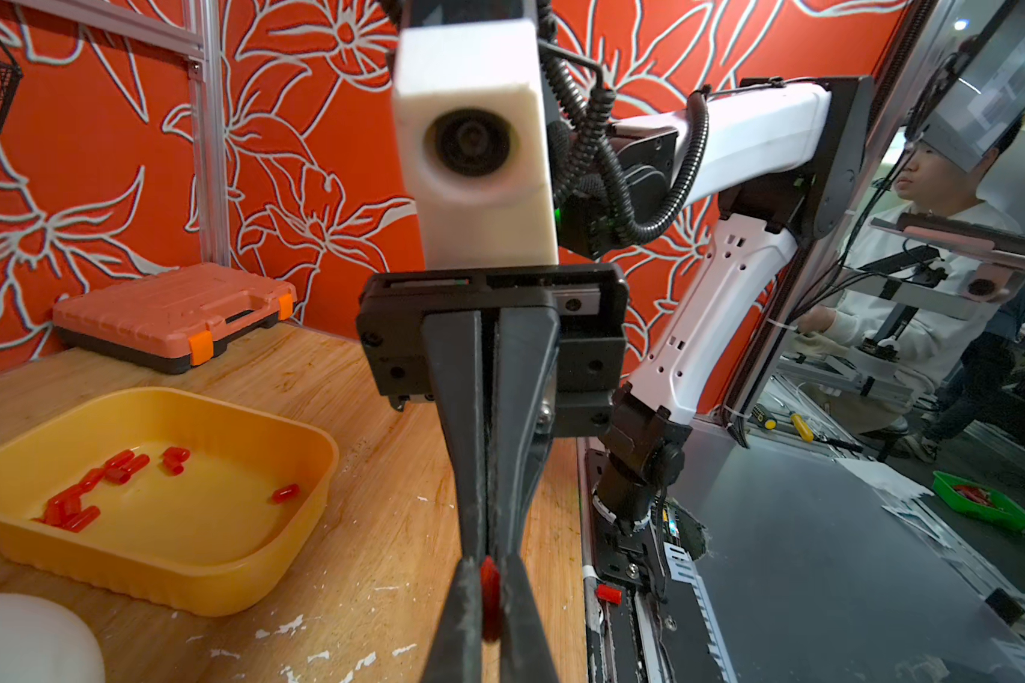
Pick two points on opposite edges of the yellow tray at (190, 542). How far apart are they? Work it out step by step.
Physical size: about 18.7 cm
Edges: (113, 590), (170, 389)
Apparent size = sqrt((170 - 113)^2 + (590 - 389)^2) = 209 px
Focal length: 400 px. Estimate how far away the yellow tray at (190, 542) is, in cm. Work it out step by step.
Depth = focal length * physical size / apparent size = 400 * 18.7 / 209 = 35.8 cm
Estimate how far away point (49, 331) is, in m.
0.559
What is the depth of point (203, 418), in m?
0.427
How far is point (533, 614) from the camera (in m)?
0.076
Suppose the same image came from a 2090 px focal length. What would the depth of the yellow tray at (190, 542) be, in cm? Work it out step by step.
Depth = focal length * physical size / apparent size = 2090 * 18.7 / 209 = 187.0 cm
